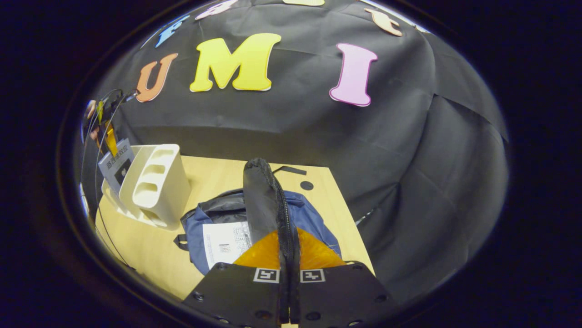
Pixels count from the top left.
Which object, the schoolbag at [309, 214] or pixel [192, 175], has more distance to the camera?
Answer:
pixel [192, 175]
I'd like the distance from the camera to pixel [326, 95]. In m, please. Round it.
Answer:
0.48 m
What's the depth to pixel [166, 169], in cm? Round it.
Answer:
32 cm
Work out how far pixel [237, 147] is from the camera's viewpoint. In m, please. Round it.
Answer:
0.66 m
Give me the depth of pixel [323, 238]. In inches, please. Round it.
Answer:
15 in
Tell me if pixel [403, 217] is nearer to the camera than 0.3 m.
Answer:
no
